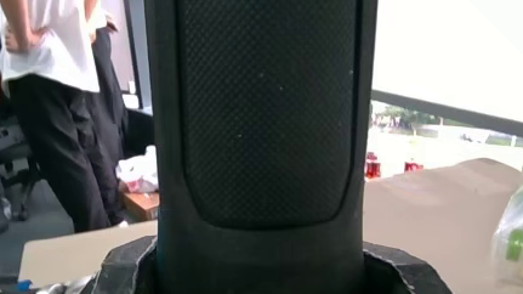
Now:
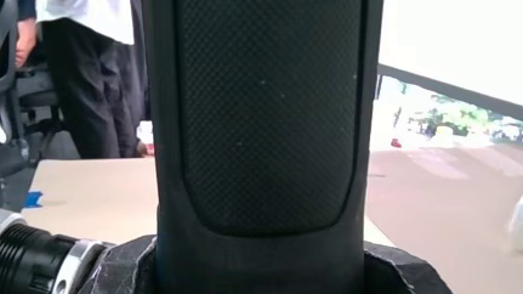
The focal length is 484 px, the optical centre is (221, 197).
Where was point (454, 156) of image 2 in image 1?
[429, 180]
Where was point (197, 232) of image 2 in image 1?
on the gripper
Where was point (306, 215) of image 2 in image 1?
on the gripper
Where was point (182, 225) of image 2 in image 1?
on the gripper
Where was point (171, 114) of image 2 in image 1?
on the gripper
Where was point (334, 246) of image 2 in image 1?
on the gripper
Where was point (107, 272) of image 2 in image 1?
on the gripper
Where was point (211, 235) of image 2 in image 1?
on the gripper
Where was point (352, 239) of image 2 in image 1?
on the gripper
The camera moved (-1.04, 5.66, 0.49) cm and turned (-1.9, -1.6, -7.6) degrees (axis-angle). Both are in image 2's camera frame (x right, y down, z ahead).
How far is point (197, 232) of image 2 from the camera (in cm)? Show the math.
Match in image 1: it moves with the camera, so can't triangulate
Depth ≈ 6.8 cm
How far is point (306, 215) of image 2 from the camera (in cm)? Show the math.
Match in image 1: it moves with the camera, so can't triangulate
Depth ≈ 6.6 cm
